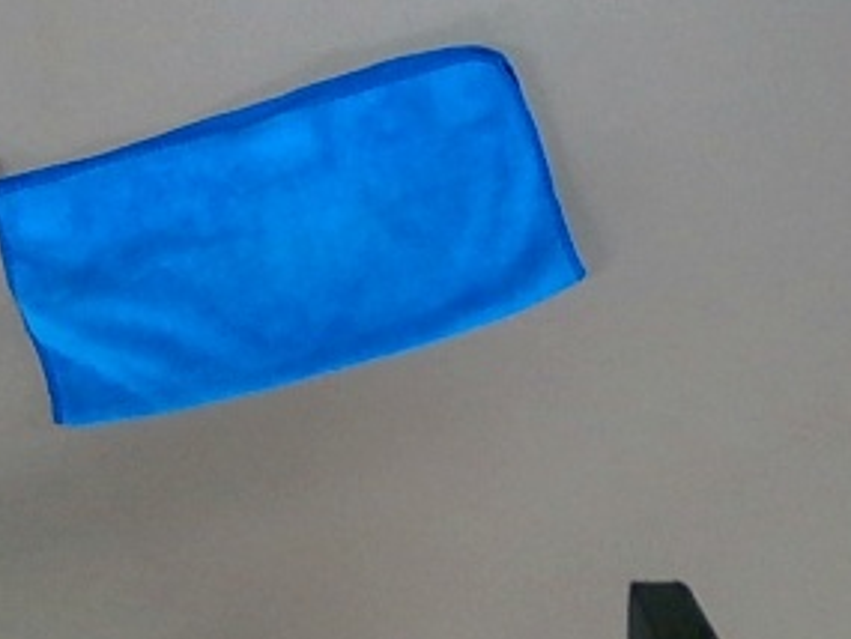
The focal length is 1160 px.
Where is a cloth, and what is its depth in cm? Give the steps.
Pixel: (368, 213)
Opposite edges: (13, 295), (549, 174)
Apparent span = √((549 − 13)² + (295 − 174)²) = 549 px
True span ≈ 29.9 cm
Depth = focal length × true span / apparent span = 1160 × 29.9 / 549 = 63.2 cm
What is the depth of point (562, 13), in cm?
61.0
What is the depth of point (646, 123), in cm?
61.6
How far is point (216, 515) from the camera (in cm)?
65.2
